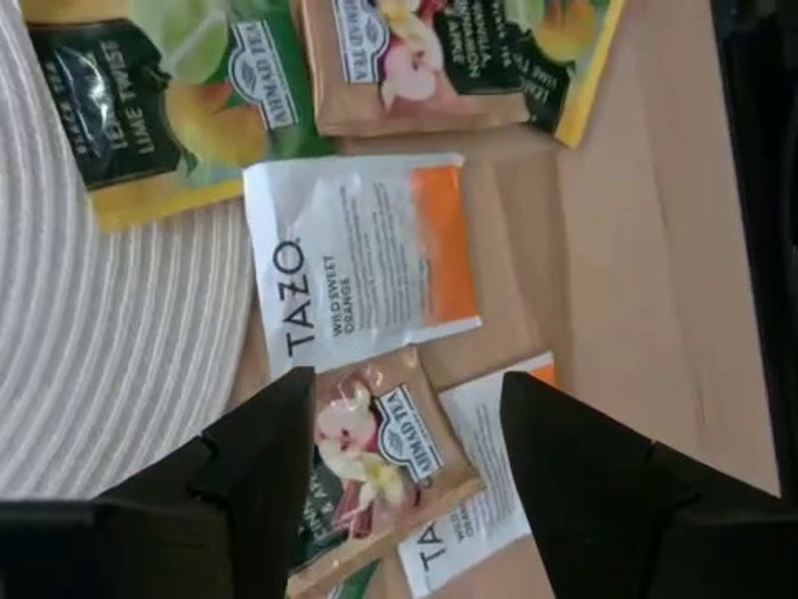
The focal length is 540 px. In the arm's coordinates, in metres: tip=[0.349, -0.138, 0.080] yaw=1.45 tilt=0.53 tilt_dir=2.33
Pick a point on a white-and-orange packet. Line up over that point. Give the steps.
White-and-orange packet: pixel (359, 258)
Spot straight below the gripper: (323, 372)
Gap right in the image: about 0.011 m
Gap up in the image: about 0.038 m
Image right, in the arm's axes = (cos(yaw), sin(yaw)) = (cos(1.45), sin(1.45)) = (0.121, 0.993)
Image up, in the arm's axes = (-sin(yaw), cos(yaw)) = (-0.993, 0.121)
Move = gap right * image right + gap up * image up = 0.011 * (0.121, 0.993) + 0.038 * (-0.993, 0.121) = (-0.036, 0.016) m
New position = tip + move = (0.349, -0.138) + (-0.036, 0.016) = (0.313, -0.122) m
Distance to move = sqrt((-0.036)^2 + 0.016^2) = 0.039 m
Lined up to begin with (within 0.02 m)? 0.039 >= 0.02, so no
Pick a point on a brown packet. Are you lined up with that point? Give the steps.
Brown packet: pixel (376, 448)
Spot straight below the gripper: (323, 372)
Gap right in the image: about 0.019 m
Gap up in the image: about -0.028 m
Image right, in the arm's axes = (cos(yaw), sin(yaw)) = (cos(1.45), sin(1.45)) = (0.121, 0.993)
Image up, in the arm's axes = (-sin(yaw), cos(yaw)) = (-0.993, 0.121)
Move = gap right * image right + gap up * image up = 0.019 * (0.121, 0.993) + (-0.028) * (-0.993, 0.121) = (0.030, 0.015) m
New position = tip + move = (0.349, -0.138) + (0.030, 0.015) = (0.379, -0.123) m
Distance to move = sqrt(0.030^2 + 0.015^2) = 0.034 m
Lined up (within 0.02 m)? 0.034 >= 0.02, so no
